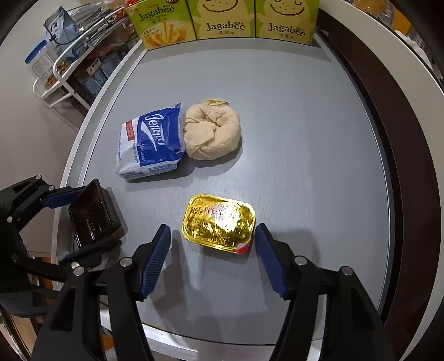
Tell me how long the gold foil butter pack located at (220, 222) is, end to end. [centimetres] Around 4.9 centimetres
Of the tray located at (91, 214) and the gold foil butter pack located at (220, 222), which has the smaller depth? The gold foil butter pack
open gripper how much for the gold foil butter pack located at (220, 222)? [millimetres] Around 34 millimetres
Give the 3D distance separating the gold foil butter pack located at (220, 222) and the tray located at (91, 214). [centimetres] Around 12.5 centimetres
